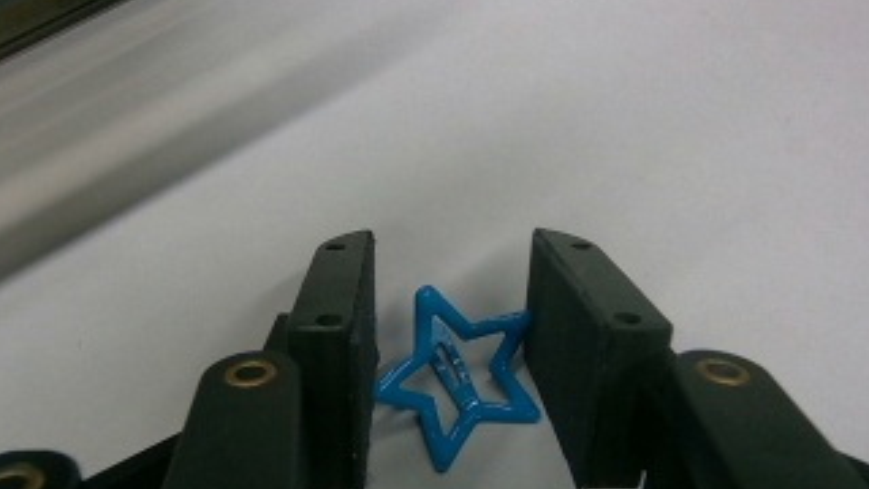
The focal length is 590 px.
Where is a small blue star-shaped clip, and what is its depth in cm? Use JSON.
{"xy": [446, 362], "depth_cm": 11.0}
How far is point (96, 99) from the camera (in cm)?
13.1
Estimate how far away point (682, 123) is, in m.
0.13
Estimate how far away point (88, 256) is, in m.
0.12
